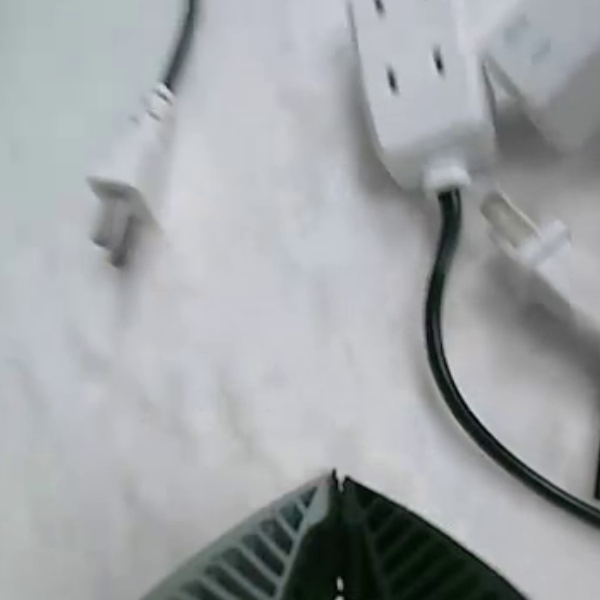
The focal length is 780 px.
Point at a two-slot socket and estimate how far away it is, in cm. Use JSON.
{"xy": [415, 64], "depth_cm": 16.6}
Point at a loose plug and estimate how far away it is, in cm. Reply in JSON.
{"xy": [122, 199], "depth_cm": 18.3}
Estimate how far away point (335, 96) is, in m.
0.184
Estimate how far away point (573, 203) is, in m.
0.162
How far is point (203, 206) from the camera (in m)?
0.191
